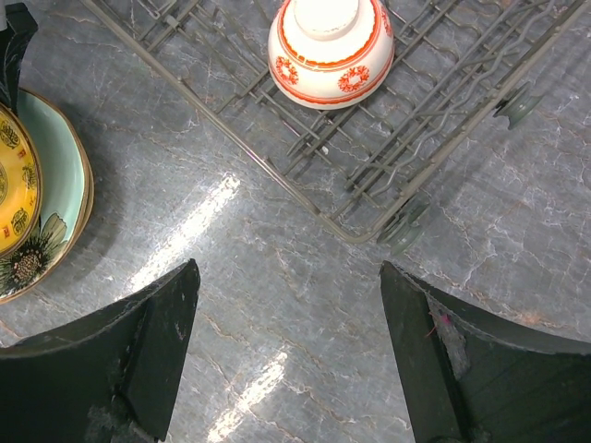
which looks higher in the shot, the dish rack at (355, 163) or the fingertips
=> the dish rack at (355, 163)
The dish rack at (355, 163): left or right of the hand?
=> right
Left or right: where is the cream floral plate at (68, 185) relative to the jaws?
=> left
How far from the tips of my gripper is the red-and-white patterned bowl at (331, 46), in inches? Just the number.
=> 8.0
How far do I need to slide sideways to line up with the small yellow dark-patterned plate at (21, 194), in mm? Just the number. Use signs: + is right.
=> -238
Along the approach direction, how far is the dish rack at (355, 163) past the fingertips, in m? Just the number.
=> 0.174
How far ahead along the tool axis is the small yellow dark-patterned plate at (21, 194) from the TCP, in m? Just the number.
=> 0.146
